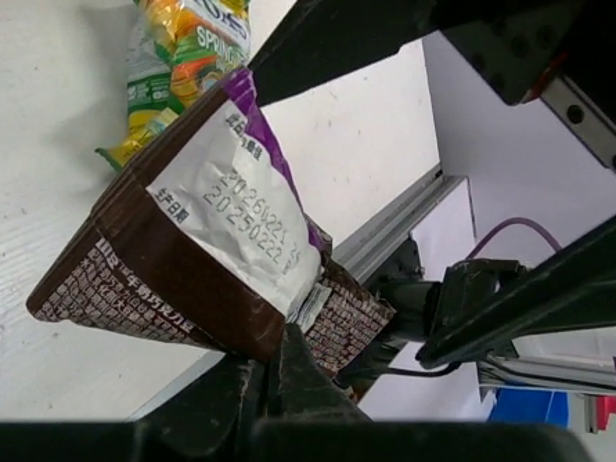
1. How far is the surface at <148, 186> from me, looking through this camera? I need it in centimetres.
10.0 centimetres.
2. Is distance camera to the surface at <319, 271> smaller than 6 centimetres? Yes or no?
no
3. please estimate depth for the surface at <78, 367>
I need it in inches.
Somewhere near 11.3 inches.
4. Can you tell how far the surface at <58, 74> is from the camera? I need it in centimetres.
Depth: 28.5 centimetres.
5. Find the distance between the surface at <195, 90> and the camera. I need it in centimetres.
Approximately 28.3 centimetres.
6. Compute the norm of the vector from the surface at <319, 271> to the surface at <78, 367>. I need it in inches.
That's roughly 8.4 inches.
